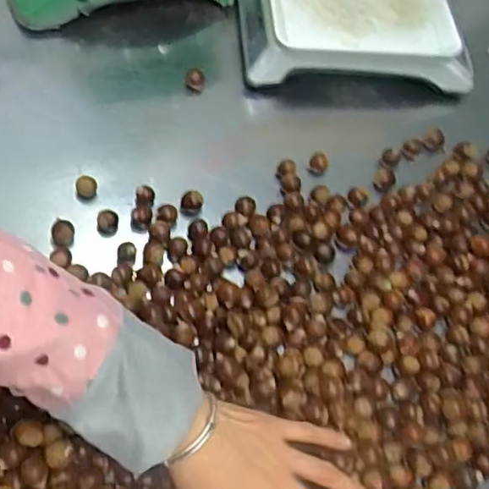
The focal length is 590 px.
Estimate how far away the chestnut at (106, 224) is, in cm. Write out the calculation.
Edge pixels: (108, 209), (108, 236)
Actual size: about 2.9 cm
Apparent size = 236 - 209 = 27 px
Distance = focal length * actual size / apparent size = 590 * 2.9 / 27 = 63.4 cm
